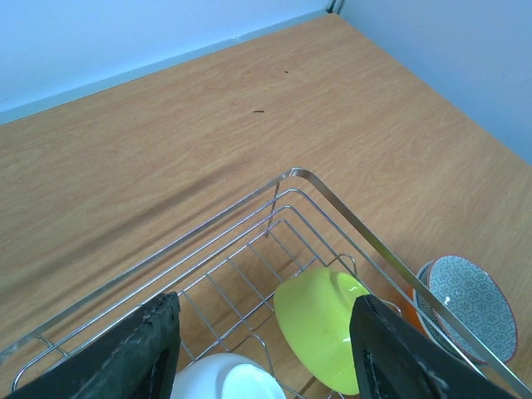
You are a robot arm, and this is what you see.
sideways and vertical correction to aim the gripper at the white bowl @ (222, 376)? (in inches) Round it.
left by 1, then down by 6
How far apart are the fingertips and the rack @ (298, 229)? (in inches) Round it.
14
How far do the fingertips need to slide left or right to match up with the grey dotted round bowl @ (457, 282)? (in inches) Round it.
right by 9
How far in the gripper's pointing direction does the yellow-green bowl @ (314, 301) lie beyond the fingertips? (in inches) Round it.
5
The yellow-green bowl @ (314, 301) is to the right of the end effector, true? Write 1 for yes and 0 for no.
1
How much reach is still needed along the approach axis to get level with the white bowl @ (222, 376)? (in inches) Round it.
3
How far does the arm still need to advance before the fingertips are even with the grey dotted round bowl @ (457, 282)? (in inches) Round it.
10
